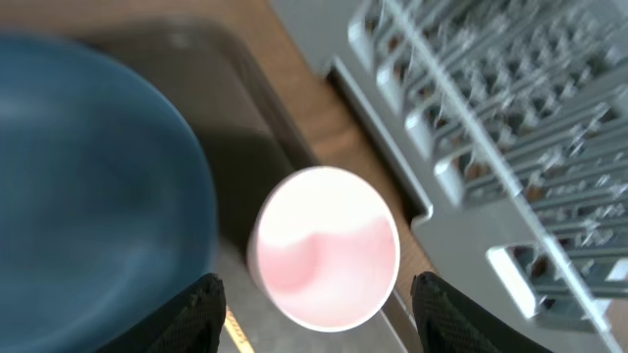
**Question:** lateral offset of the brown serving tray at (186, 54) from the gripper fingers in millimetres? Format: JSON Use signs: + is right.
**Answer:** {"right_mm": -102}

